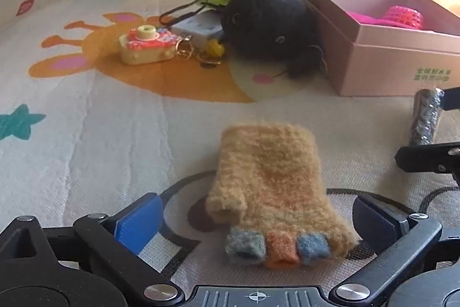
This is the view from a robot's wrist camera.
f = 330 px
width across the fuzzy tan knitted glove at (277, 184) (meters) = 0.061
the cartoon play mat at (81, 101) depth from viewpoint (meters) = 0.235
lens-to-fuzzy tan knitted glove at (277, 184) distance (meters) = 0.170
